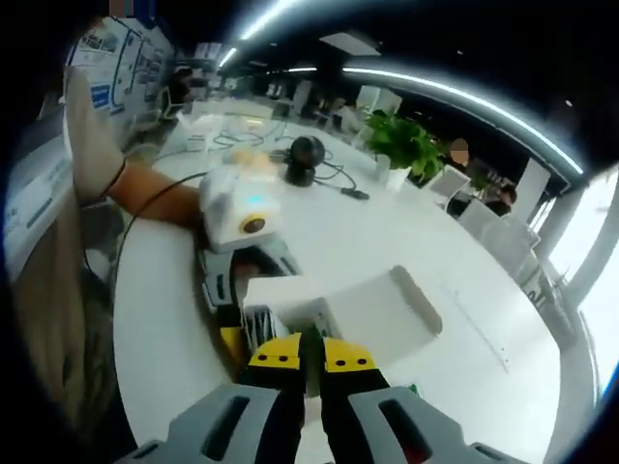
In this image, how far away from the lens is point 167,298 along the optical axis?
0.191 metres

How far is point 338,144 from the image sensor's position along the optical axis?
51.13 inches

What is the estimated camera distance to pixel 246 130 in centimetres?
90.5

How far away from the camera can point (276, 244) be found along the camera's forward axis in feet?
0.787

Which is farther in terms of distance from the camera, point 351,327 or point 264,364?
point 351,327

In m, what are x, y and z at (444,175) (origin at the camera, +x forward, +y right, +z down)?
(1.421, 1.040, -0.530)

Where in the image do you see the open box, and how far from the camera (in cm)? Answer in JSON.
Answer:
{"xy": [290, 311], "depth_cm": 17.4}

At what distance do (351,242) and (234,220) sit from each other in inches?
10.96

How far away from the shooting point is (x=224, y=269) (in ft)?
0.631

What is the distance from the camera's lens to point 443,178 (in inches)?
56.72

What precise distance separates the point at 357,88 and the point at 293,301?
508.9cm

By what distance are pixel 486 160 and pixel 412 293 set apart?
4.712 meters

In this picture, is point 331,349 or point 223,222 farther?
point 223,222

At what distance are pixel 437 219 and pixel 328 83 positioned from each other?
4.672 m

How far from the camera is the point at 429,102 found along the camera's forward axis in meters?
3.244

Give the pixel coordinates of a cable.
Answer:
(355, 193)

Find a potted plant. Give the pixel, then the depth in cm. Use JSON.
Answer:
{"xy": [406, 145], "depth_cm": 64.2}

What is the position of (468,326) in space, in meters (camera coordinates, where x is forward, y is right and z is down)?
(0.315, 0.311, 0.183)

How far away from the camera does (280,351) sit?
85mm

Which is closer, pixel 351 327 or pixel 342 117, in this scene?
pixel 351 327
